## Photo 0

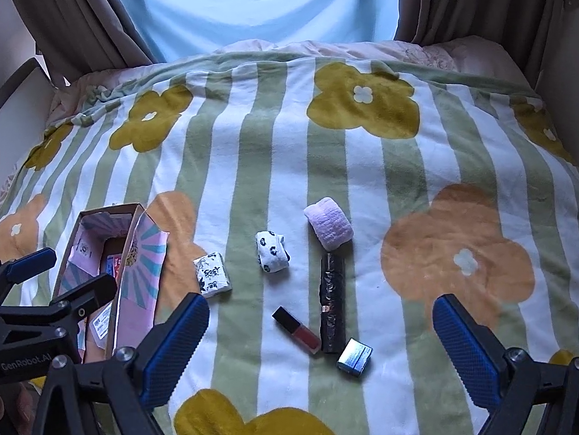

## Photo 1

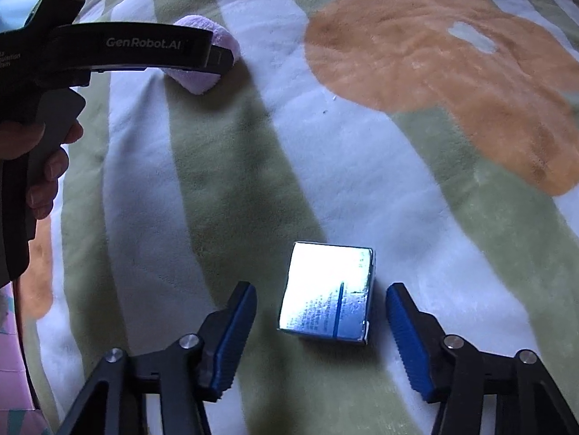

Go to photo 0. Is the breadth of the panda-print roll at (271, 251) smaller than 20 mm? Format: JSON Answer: {"estimate": false}
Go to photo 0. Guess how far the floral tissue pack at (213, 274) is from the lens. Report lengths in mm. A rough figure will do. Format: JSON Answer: {"estimate_mm": 389}
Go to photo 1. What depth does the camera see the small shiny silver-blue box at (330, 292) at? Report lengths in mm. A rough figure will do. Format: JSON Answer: {"estimate_mm": 103}
